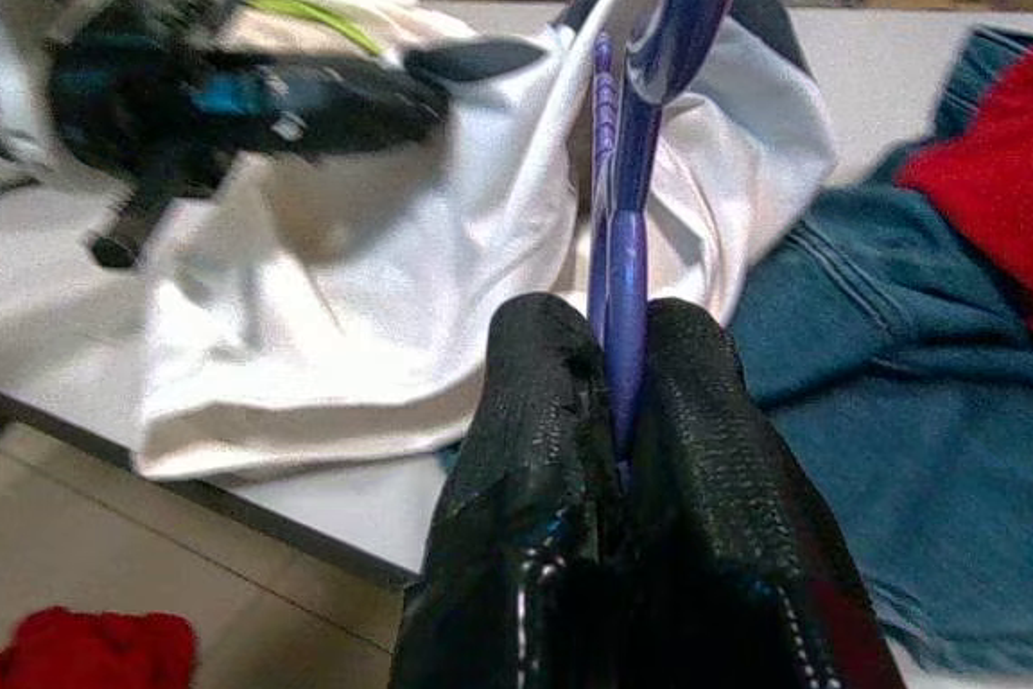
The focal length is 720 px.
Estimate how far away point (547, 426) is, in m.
0.065
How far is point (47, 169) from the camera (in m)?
0.223
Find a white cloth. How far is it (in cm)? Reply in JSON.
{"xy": [321, 305], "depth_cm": 27.3}
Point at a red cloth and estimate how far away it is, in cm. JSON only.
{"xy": [67, 652], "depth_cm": 94.7}
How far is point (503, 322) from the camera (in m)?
0.087
